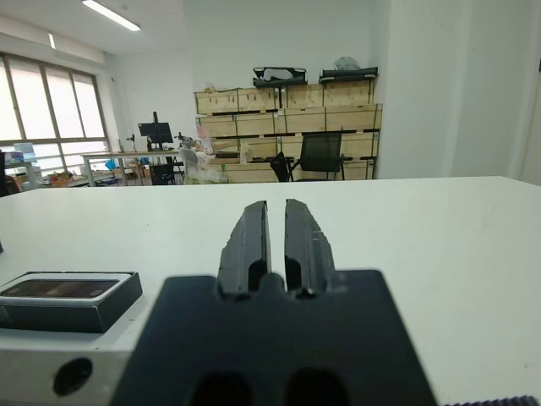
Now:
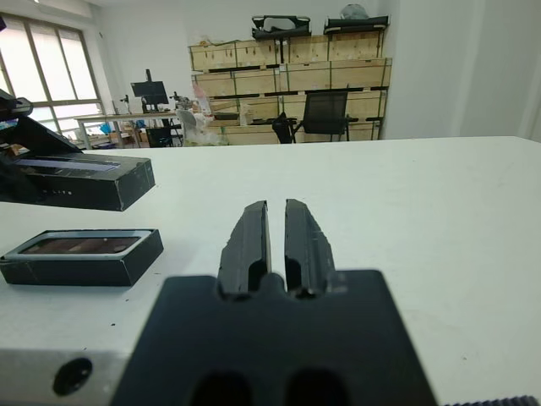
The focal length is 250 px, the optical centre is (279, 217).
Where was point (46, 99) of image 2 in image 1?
[54, 136]
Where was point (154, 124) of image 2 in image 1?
[157, 161]
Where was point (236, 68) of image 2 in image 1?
[237, 112]
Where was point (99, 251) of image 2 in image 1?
[74, 296]
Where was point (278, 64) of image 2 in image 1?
[277, 109]
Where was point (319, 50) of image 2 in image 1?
[315, 97]
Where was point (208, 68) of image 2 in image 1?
[211, 111]
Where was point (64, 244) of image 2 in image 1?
[43, 287]
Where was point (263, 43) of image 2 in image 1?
[263, 90]
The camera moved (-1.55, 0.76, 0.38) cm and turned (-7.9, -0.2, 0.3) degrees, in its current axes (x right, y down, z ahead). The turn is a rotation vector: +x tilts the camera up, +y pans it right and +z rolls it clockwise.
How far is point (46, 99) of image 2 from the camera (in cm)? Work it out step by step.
Match in image 1: (54, 136)
Lens distortion: too large to triangulate
Depth ≈ 372.5 cm
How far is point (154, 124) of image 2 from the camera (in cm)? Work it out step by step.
Match in image 1: (157, 161)
Lens distortion: small
Corrected for the turn = (157, 161) rotated by (7.9, 0.2, -0.3) degrees = (153, 124)
Disparity in x = 153 - 154 = -1 px, too small to triangulate
Depth ≈ 375.7 cm
